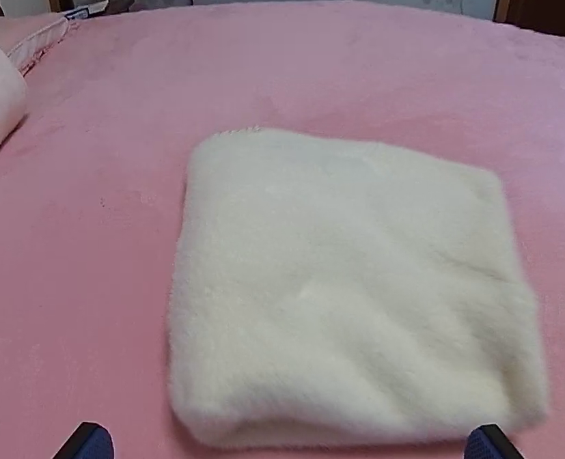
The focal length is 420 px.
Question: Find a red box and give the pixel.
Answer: no red box in this image

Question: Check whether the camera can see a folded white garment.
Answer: yes

